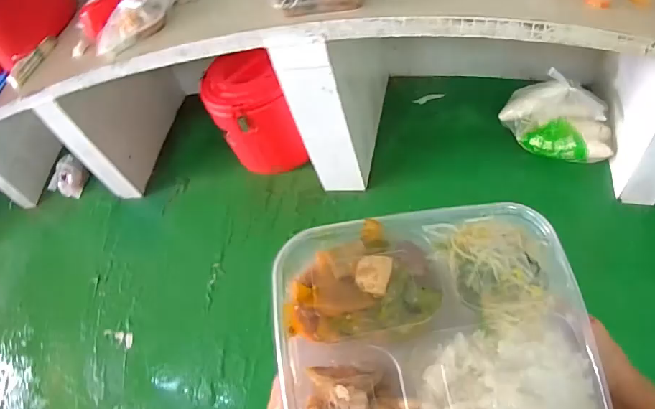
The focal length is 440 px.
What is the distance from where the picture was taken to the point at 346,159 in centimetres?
147.6

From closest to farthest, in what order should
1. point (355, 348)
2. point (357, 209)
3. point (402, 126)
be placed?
point (355, 348) < point (357, 209) < point (402, 126)

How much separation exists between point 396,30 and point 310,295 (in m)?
0.879

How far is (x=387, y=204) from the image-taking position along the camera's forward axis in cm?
160.5

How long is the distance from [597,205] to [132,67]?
5.623ft

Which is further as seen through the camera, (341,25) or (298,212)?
(298,212)

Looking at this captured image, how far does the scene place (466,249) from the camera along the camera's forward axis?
13.22 inches

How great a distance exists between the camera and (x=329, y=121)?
1329mm

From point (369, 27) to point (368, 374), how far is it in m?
0.931

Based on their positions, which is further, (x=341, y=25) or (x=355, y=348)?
(x=341, y=25)

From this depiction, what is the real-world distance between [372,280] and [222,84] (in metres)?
1.418

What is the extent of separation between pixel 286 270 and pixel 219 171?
169.0cm

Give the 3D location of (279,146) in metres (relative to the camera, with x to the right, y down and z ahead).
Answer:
(-0.177, -0.209, 1.576)

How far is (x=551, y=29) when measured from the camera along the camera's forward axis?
902mm

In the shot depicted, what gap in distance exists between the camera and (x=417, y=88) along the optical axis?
1.935 meters

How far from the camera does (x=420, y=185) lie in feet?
5.283

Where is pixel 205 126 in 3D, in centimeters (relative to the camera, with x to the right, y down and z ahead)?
(-64.3, -41.2, 220.6)

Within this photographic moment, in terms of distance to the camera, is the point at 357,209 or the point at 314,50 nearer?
the point at 314,50

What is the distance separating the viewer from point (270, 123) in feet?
4.995

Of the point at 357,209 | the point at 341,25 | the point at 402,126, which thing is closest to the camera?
the point at 341,25

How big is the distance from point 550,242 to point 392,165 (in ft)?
4.657

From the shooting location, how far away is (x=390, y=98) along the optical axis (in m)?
1.972

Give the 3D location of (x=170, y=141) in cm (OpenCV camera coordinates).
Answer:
(-84.6, -35.1, 222.9)
